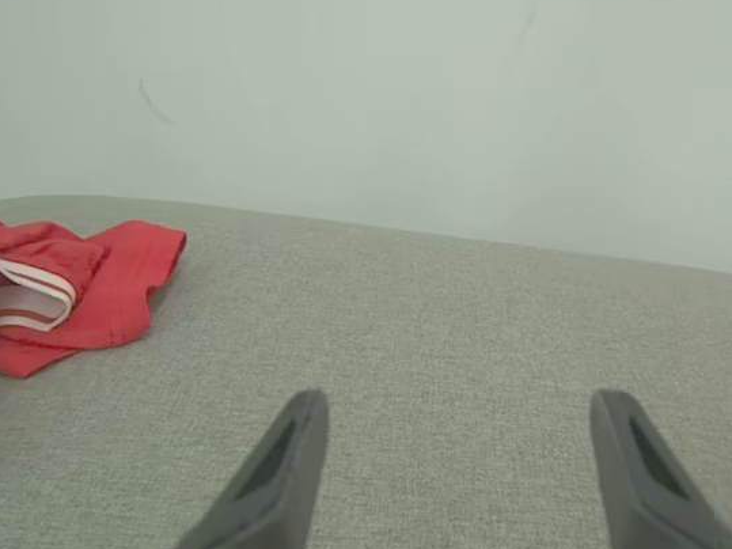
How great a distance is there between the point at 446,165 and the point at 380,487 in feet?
1.338

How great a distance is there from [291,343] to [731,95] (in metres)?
0.454

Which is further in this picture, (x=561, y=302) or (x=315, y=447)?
(x=561, y=302)

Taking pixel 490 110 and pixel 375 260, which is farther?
pixel 490 110

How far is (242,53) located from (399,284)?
11.90 inches

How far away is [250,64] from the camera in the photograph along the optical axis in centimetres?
58.1

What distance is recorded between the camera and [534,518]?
0.743 ft

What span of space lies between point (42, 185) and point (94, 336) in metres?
0.404

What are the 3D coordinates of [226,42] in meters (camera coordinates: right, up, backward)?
(-0.111, 0.186, -0.576)

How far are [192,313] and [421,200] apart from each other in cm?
32.5

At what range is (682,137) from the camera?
0.567m

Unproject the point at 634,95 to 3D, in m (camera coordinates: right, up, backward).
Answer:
(0.226, 0.151, -0.556)

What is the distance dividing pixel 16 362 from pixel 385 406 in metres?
0.151

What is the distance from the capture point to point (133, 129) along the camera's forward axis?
61.7 centimetres

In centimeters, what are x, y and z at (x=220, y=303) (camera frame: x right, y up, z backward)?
(-7.1, -1.5, -34.1)

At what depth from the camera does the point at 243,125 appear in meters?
0.605

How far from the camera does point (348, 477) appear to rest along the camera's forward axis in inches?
9.48

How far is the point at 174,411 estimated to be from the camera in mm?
271

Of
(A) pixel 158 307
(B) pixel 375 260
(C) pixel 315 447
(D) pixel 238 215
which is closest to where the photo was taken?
(C) pixel 315 447

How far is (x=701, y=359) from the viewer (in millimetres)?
318

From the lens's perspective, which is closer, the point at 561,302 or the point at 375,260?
the point at 561,302

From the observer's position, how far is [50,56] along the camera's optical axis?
59.8 cm

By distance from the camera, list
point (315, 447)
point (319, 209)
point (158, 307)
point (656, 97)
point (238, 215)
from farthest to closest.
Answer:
point (319, 209), point (656, 97), point (238, 215), point (158, 307), point (315, 447)
